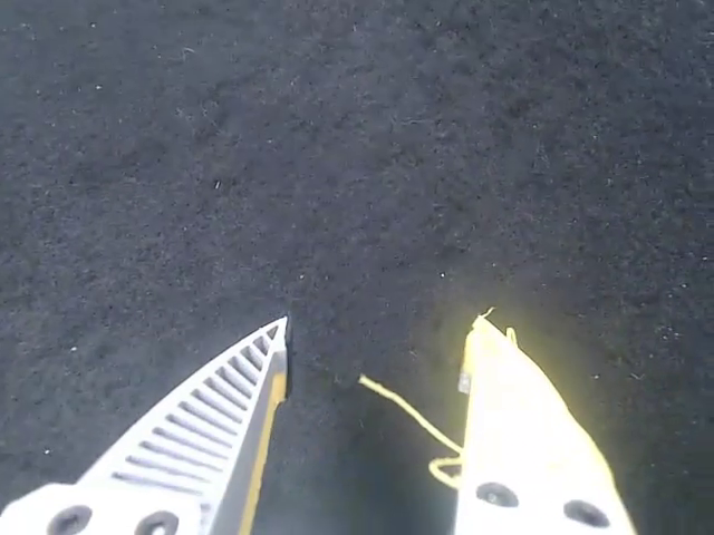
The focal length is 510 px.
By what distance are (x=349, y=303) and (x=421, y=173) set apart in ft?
0.179

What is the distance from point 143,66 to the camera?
0.196m

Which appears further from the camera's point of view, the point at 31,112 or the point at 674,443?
the point at 31,112

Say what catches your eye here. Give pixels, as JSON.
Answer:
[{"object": "yellow thread", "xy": [408, 412]}]

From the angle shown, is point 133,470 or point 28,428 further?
point 28,428

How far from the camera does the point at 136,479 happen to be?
0.256ft

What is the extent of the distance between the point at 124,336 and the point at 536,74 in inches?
6.89

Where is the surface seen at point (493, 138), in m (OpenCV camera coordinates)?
(0.055, -0.045, 0.185)

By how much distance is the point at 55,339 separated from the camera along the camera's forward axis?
0.159 m

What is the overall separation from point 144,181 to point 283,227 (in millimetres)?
53

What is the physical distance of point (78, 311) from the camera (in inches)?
6.39

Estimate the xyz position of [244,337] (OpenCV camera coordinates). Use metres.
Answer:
(-0.031, 0.024, 0.159)

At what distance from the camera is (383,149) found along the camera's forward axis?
183 mm

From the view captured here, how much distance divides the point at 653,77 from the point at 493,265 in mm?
102

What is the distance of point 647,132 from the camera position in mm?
186

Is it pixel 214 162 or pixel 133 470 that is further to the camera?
pixel 214 162

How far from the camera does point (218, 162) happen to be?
0.181 meters

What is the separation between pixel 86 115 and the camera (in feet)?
0.618
